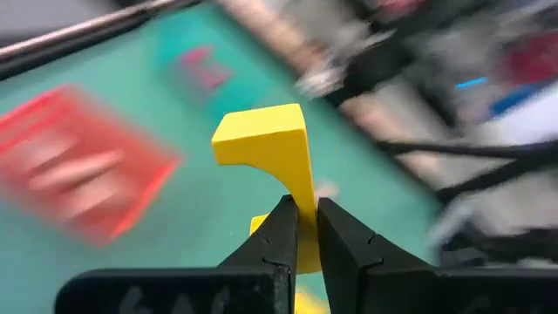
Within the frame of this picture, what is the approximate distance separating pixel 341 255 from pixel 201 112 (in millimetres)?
434

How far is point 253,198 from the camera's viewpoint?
1.441 ft

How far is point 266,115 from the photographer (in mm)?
100

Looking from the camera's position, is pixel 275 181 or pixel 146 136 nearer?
pixel 146 136

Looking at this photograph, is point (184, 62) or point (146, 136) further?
point (184, 62)

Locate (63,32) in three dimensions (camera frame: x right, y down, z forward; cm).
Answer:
(-30.9, -17.9, 39.5)

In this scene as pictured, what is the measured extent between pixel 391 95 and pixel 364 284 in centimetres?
94.6

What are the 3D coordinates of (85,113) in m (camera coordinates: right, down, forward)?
(-0.220, -0.051, 0.313)

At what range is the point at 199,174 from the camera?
16.17 inches

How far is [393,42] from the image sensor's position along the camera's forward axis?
0.528 meters

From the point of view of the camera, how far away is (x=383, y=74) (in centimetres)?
54.9

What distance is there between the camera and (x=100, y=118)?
314mm

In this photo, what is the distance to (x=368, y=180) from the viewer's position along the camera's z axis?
0.619 m

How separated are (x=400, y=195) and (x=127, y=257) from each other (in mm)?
568

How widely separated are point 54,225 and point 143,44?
319 millimetres

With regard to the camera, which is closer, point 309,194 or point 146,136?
point 309,194

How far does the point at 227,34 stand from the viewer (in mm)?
613

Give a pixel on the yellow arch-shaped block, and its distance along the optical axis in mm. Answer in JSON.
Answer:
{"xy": [271, 149], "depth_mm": 86}
